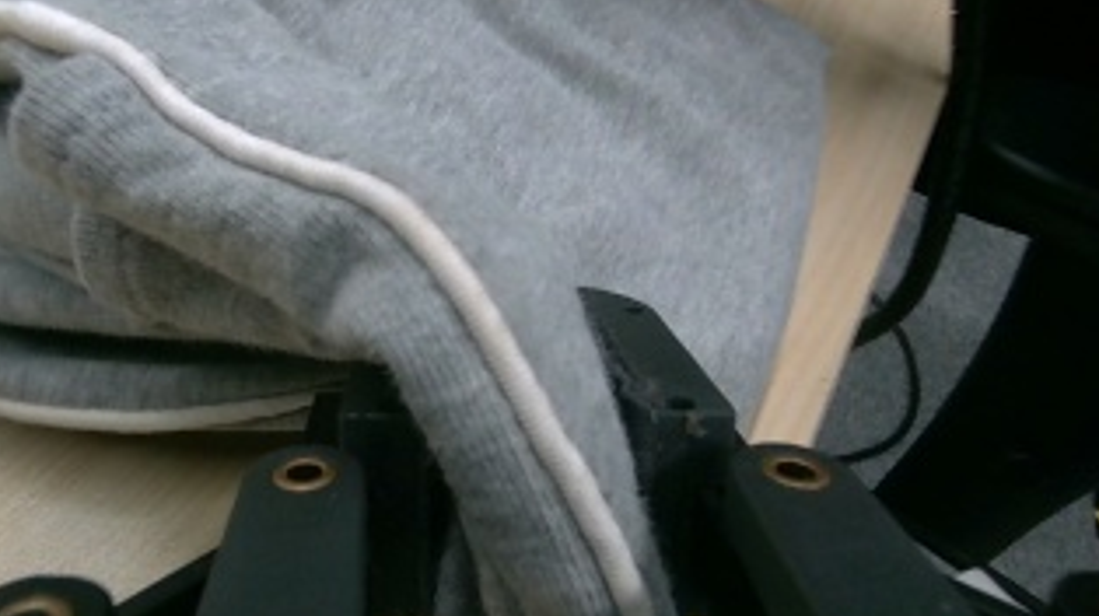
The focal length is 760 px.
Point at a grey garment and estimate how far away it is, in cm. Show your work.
Pixel: (61, 379)
Edge pixels: (17, 418), (31, 331)
Size in pixels = √((31 − 17)² + (418 − 331)²) = 88 px
Real size ≈ 1.2 cm
Distance from the camera = focal length × real size / size in pixels = 760 × 1.2 / 88 = 10.4 cm
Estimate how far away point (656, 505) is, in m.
0.078
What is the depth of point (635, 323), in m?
0.095
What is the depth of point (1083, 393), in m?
0.310
